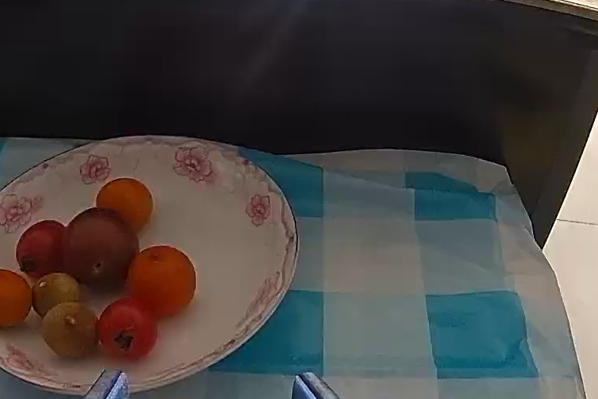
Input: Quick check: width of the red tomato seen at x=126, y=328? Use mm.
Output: Approx. 27 millimeters
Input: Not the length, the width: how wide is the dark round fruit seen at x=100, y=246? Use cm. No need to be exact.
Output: Approx. 4 centimeters
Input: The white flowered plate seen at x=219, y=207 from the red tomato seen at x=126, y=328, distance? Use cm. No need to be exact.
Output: Approx. 10 centimeters
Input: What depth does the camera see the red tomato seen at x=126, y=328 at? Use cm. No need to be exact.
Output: Approx. 25 centimeters
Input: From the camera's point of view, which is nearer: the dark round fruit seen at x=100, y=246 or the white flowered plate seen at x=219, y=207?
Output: The dark round fruit
